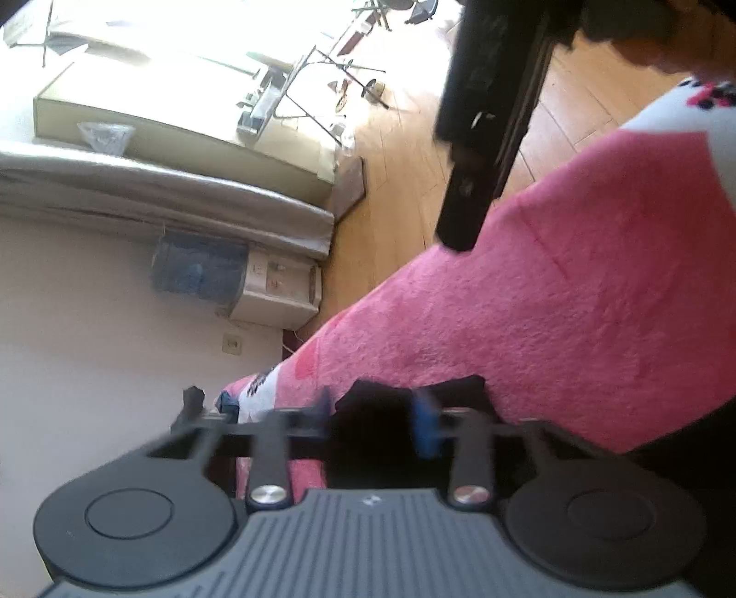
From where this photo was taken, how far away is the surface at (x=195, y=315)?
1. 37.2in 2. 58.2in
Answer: 2. 58.2in
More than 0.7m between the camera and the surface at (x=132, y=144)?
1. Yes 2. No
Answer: 1. Yes
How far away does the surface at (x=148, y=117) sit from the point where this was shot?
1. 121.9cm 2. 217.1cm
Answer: 1. 121.9cm
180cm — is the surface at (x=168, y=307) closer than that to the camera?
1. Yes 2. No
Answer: 1. Yes
